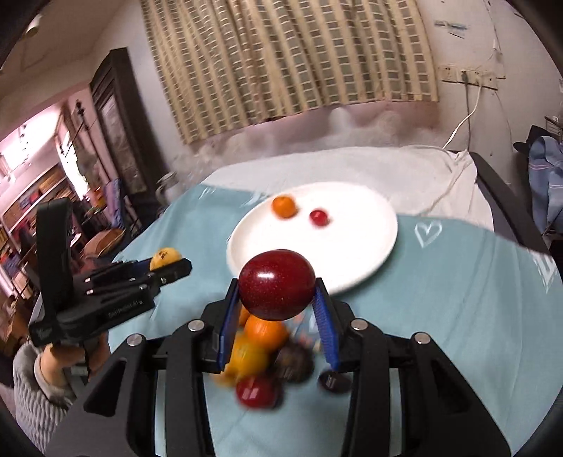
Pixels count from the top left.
(1) At which pixel can you see a red fruit, and how far away, in mm?
Solution: (277,289), 103 mm
